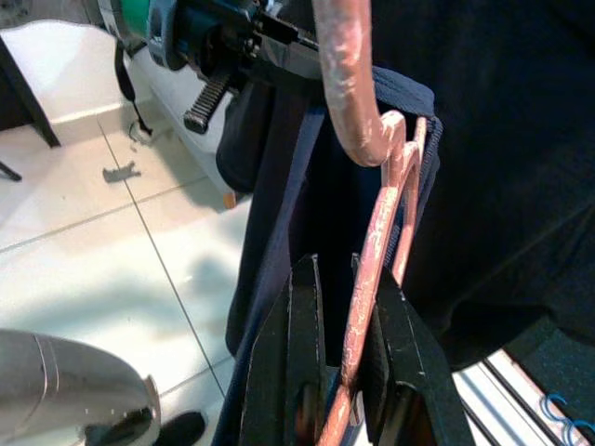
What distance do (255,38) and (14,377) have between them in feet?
1.002

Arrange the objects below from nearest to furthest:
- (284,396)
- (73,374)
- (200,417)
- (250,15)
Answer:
(284,396)
(250,15)
(73,374)
(200,417)

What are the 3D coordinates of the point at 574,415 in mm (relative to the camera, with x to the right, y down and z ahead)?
(580, 419, 770)

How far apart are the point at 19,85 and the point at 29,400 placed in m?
0.872

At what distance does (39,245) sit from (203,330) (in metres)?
0.434

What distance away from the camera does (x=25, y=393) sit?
28.9cm

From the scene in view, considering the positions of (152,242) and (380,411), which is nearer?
(380,411)

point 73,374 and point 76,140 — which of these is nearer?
point 73,374

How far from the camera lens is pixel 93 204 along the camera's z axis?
2.997ft

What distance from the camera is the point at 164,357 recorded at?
78.5 cm

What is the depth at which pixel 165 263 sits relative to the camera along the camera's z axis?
34.18 inches

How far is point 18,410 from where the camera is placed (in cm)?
28.6

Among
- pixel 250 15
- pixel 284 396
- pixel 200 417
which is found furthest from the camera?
pixel 200 417

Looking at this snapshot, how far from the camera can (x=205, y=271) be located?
0.870 metres

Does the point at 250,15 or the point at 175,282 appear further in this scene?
the point at 175,282

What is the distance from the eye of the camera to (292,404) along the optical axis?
0.063 metres

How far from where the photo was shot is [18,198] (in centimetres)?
89.9

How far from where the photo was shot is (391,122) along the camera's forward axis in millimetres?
69

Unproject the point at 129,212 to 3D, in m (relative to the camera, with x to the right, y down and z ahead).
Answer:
(-0.415, -0.011, 0.911)

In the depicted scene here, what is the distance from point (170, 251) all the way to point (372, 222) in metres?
0.867

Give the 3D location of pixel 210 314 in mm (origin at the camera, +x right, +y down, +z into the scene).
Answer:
(-197, 221, 834)

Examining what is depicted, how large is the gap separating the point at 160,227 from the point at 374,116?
2.981 ft

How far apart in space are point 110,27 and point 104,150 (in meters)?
0.877
